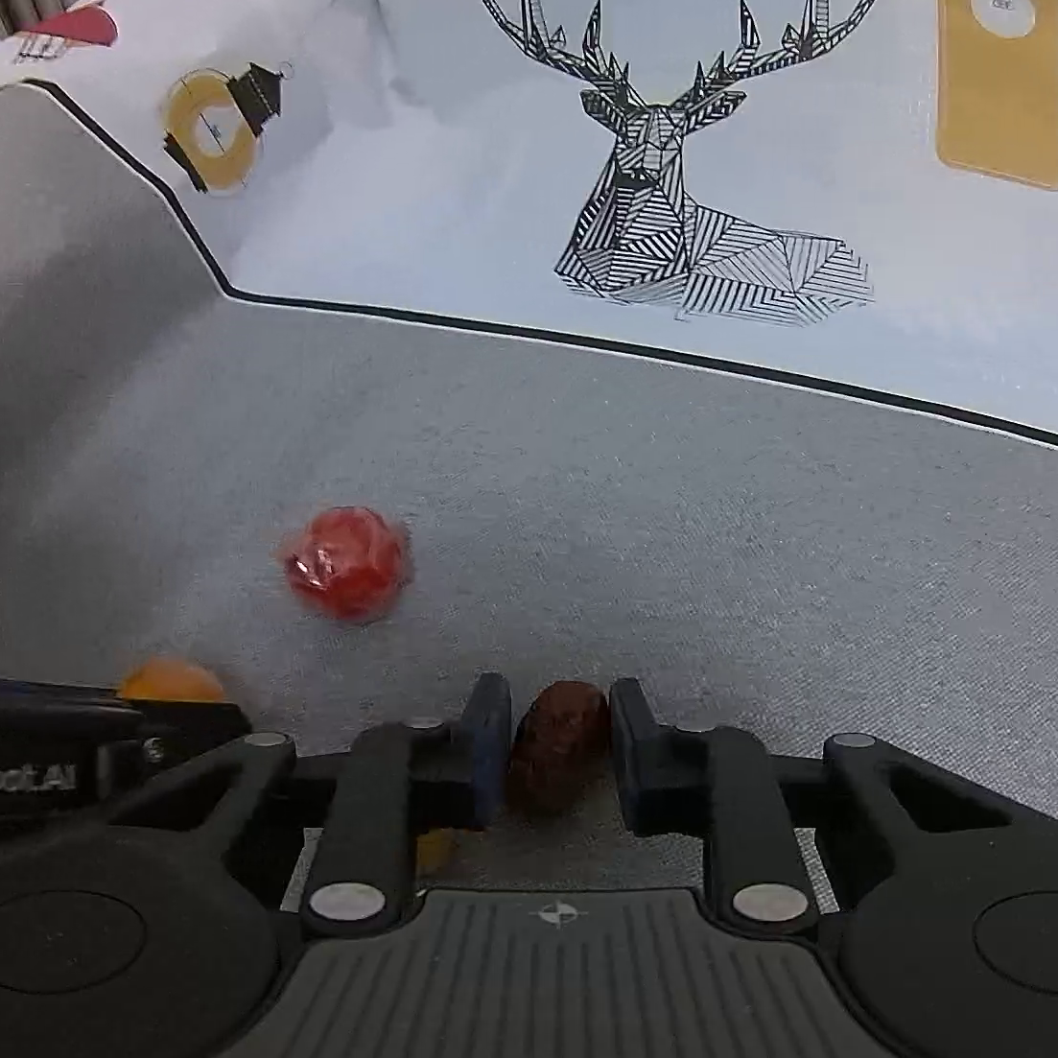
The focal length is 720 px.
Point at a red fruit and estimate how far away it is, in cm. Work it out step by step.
Position in the image: (345, 564)
Edges: (301, 534), (399, 590)
Apparent span = sqrt((399 - 301)^2 + (590 - 534)^2) = 113 px
Real span ≈ 3.1 cm
Distance from the camera = focal length * real span / apparent span = 720 * 3.1 / 113 = 19.8 cm
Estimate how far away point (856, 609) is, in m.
0.175
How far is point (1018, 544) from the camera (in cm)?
17.6
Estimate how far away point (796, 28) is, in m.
0.247
